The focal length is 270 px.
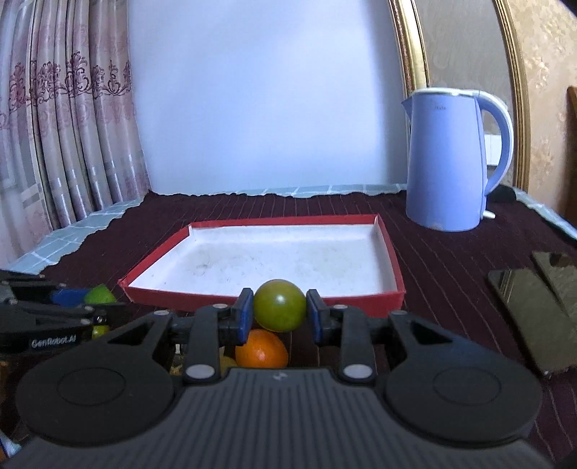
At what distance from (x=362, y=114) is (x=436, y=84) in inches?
11.05

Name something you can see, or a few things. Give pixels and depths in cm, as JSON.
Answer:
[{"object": "round olive-green fruit", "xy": [280, 306], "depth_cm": 12.7}, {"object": "blue kettle", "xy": [451, 159], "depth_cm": 35.5}]

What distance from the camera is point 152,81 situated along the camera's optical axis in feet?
3.459

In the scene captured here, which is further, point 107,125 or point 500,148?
point 107,125

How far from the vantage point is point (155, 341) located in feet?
0.220

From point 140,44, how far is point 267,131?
2.867 feet

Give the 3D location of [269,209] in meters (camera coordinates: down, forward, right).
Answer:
(-0.041, 0.581, -0.022)

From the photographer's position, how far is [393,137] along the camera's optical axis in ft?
2.630

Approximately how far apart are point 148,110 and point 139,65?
10.29 inches

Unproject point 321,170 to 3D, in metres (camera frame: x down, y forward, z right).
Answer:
(-0.212, 0.949, 0.152)

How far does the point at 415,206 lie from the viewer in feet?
1.413

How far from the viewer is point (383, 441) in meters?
0.034

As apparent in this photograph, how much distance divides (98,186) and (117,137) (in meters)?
0.303

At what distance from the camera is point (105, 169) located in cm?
108.2

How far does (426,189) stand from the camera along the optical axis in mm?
399

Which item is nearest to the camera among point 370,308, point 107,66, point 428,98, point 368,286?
point 370,308

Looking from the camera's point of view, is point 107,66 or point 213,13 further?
point 107,66

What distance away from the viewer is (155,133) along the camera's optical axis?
45.79 inches
